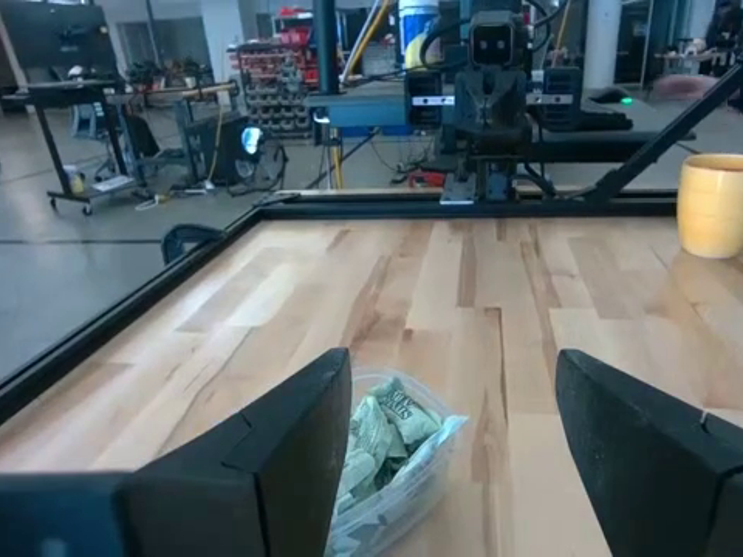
Depth-wise, along the approach, the orange cup lies in front of the fingers by 33.2 centimeters.
Relative to the end effector, the orange cup falls on the right.
